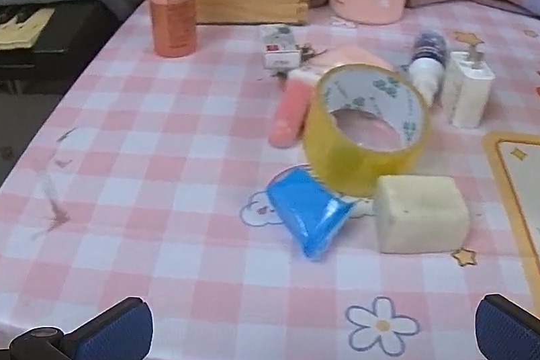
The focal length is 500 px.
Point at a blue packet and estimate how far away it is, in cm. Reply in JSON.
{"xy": [309, 211], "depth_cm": 29.8}
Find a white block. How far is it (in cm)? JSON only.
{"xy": [420, 215], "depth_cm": 29.1}
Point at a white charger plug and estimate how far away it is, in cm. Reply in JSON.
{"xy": [467, 87], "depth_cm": 38.5}
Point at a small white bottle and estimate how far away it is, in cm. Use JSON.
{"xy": [427, 62], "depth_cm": 42.5}
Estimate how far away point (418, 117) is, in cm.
35.8
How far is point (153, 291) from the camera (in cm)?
26.9
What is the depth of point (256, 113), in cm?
40.1
